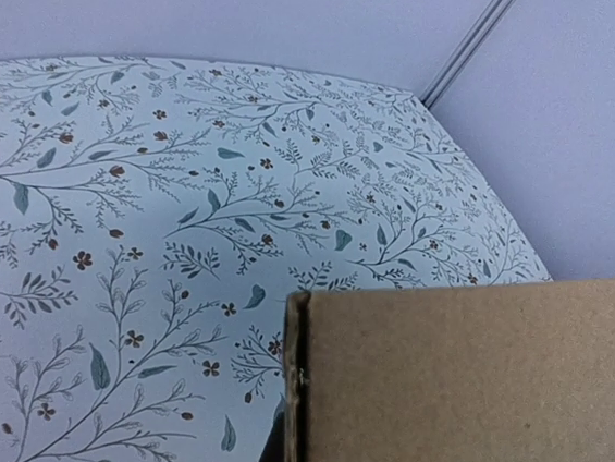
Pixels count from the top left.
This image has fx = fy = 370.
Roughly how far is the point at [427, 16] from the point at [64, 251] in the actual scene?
roughly 28.5 in
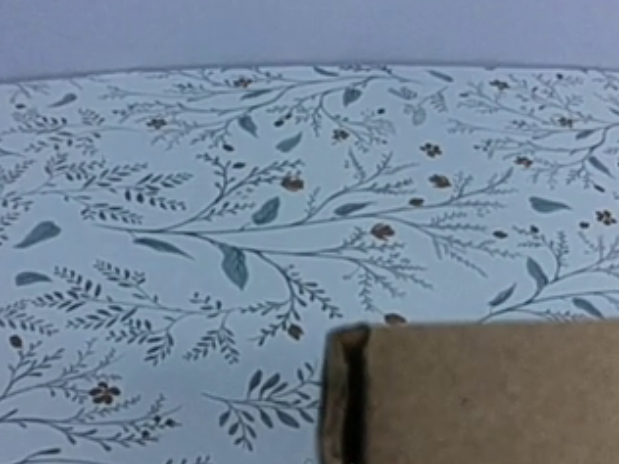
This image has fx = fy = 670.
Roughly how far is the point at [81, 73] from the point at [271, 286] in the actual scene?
roughly 12.1 in
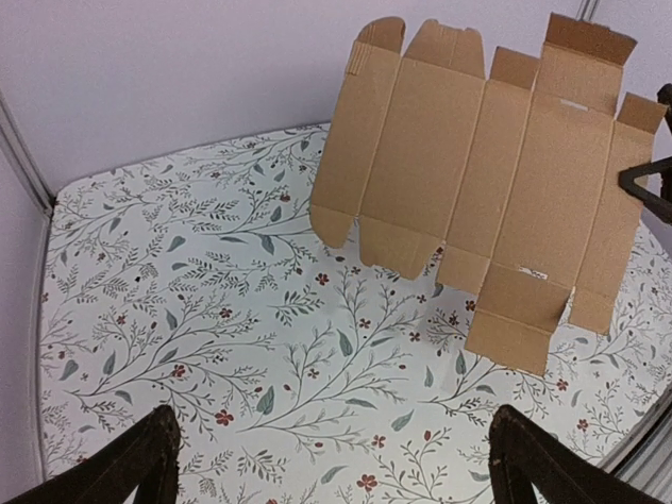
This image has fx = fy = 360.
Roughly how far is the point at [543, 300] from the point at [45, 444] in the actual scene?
roughly 22.5 in
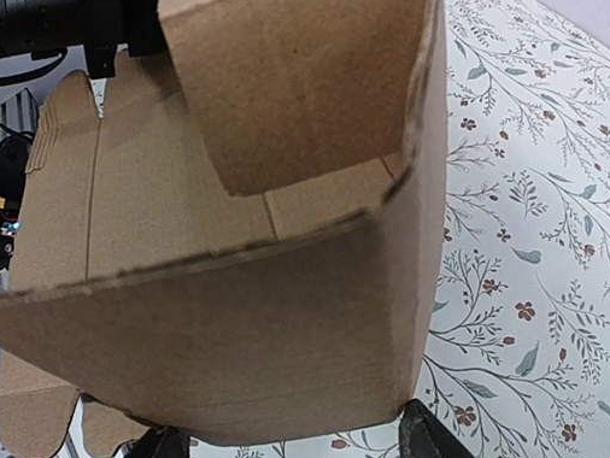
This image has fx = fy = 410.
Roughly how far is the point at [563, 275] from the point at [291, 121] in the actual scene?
roughly 12.9 in
